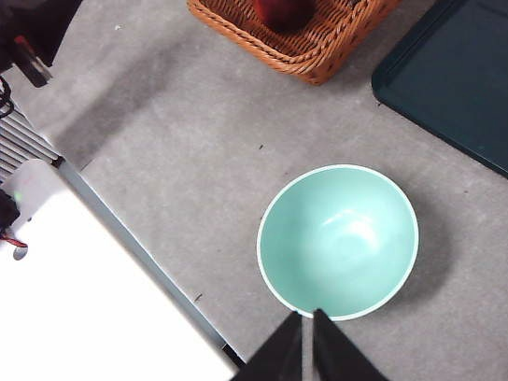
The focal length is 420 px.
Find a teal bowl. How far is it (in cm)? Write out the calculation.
Position in the image: (338, 238)
Endpoints: (257, 242), (417, 242)
Size in pixels = 417 - 257 = 160 px
True size ≈ 12.4 cm
Distance from the camera = focal length * true size / size in pixels = 420 * 12.4 / 160 = 32.5 cm
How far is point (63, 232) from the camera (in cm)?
45.1
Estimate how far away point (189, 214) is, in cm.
41.5
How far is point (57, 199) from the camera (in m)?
0.471
